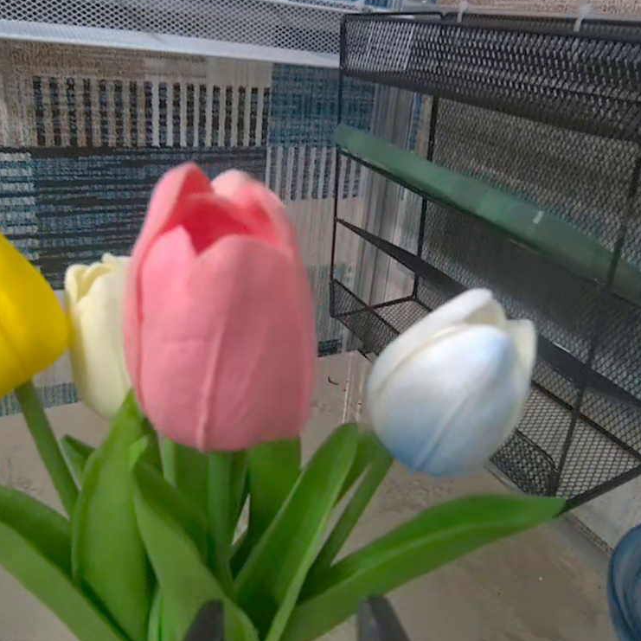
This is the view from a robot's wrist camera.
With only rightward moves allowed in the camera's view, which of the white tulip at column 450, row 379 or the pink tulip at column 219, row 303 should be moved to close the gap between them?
The pink tulip

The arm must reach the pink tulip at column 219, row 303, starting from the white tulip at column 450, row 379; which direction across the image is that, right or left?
Left

